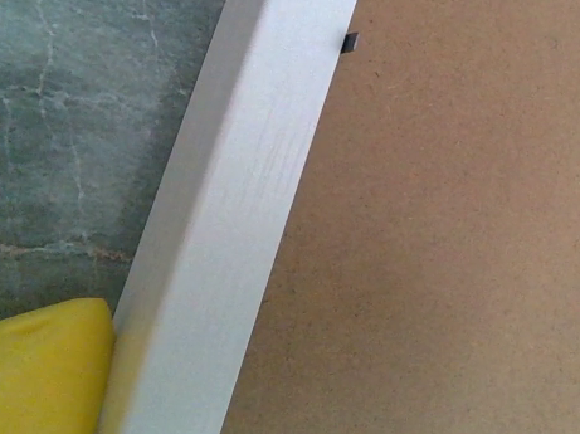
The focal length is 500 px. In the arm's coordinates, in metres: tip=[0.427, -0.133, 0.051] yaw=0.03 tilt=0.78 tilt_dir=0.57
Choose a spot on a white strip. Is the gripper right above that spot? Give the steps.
White strip: pixel (185, 317)
Where the gripper would land: (291, 304)
Error right in the image ≈ -0.030 m
Error up in the image ≈ 0.009 m (measured parallel to the ground, though from here the point appears below the landing spot)
Image right, in the arm's axes = (cos(yaw), sin(yaw)) = (cos(0.03), sin(0.03)) = (1.000, 0.030)
Image up, in the arm's axes = (-sin(yaw), cos(yaw)) = (-0.030, 1.000)
Move = error right × image right + error up × image up = -0.030 × (1.000, 0.030) + 0.009 × (-0.030, 1.000) = (-0.030, 0.008) m
Goal = tip + move = (0.427, -0.133) + (-0.030, 0.008) = (0.397, -0.125) m
Length of the move = √((-0.030)² + 0.008²) = 0.031 m
Lined up (within 0.02 m)? 0.031 ≥ 0.02, so no
